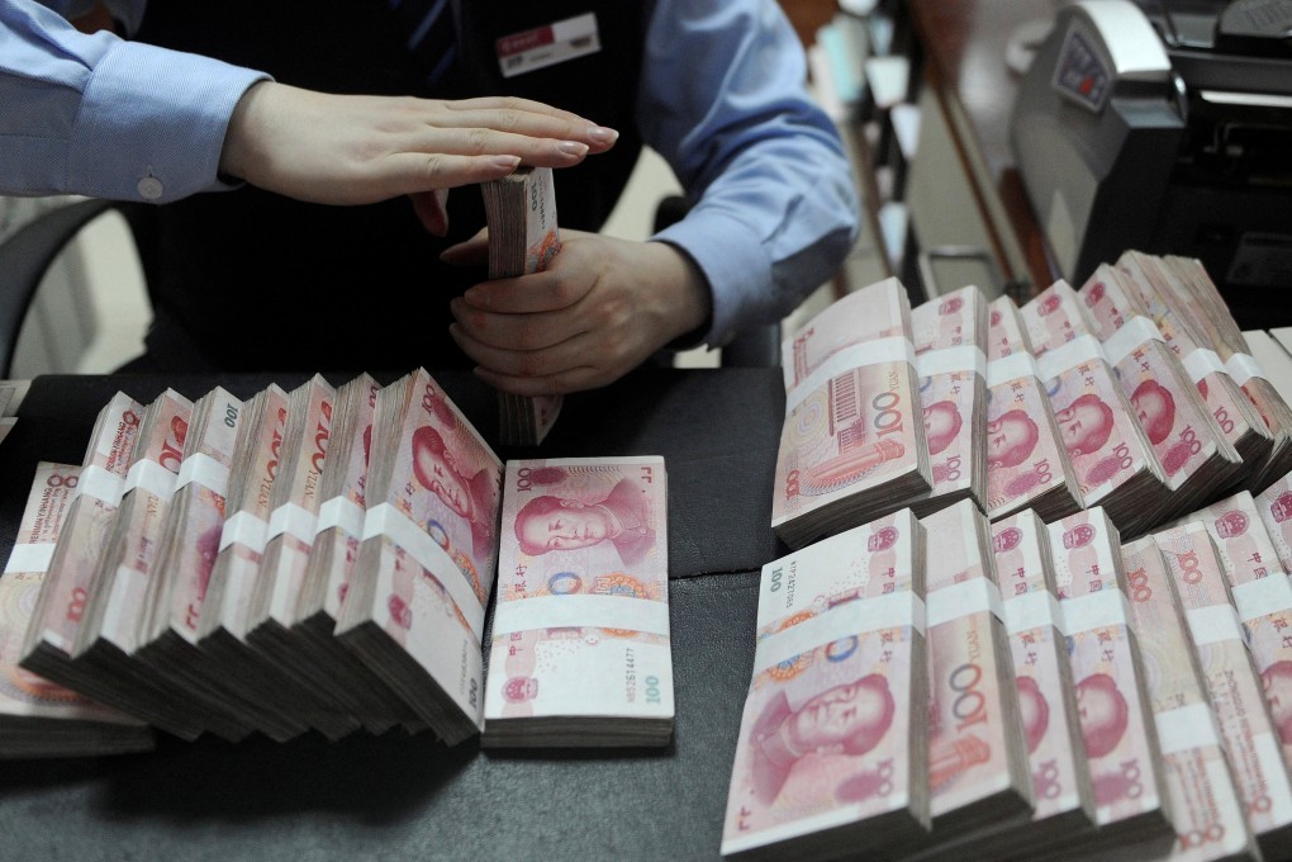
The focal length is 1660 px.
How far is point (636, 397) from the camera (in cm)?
86.3
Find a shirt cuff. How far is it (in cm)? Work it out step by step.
Pixel: (152, 124)
Edges: (67, 186), (238, 67)
Size in pixels = √((238 − 67)² + (186 − 67)²) = 208 px
True size ≈ 9.9 cm
Depth = focal length × true size / size in pixels = 1660 × 9.9 / 208 = 79.0 cm
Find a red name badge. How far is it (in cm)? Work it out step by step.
Pixel: (547, 45)
Edges: (498, 61), (595, 29)
Size in pixels = √((595 − 498)² + (61 − 29)²) = 102 px
True size ≈ 5.8 cm
Depth = focal length × true size / size in pixels = 1660 × 5.8 / 102 = 94.4 cm
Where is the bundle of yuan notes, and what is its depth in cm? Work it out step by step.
Pixel: (582, 606)
Edges: (574, 743), (589, 459)
Size in pixels = √((589 − 574)² + (743 − 459)²) = 284 px
True size ≈ 12.5 cm
Depth = focal length × true size / size in pixels = 1660 × 12.5 / 284 = 73.1 cm
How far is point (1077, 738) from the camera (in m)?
0.647
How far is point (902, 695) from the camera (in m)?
0.661
